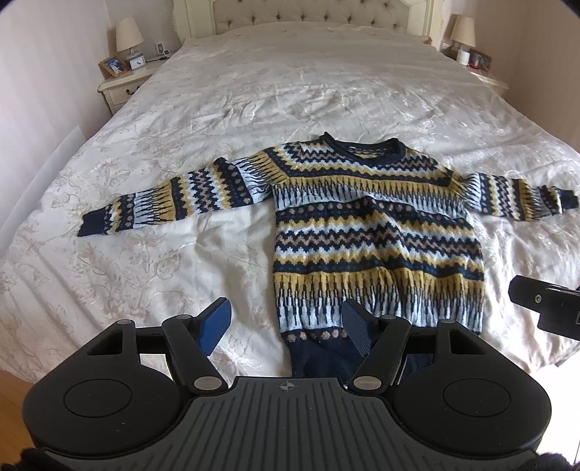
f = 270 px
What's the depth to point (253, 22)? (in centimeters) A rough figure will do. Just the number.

135

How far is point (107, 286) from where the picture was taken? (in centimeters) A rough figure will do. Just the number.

37

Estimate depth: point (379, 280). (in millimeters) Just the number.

383

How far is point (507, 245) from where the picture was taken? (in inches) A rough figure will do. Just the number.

16

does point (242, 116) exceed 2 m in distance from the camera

No.

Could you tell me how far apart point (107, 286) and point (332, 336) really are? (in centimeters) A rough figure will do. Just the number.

37

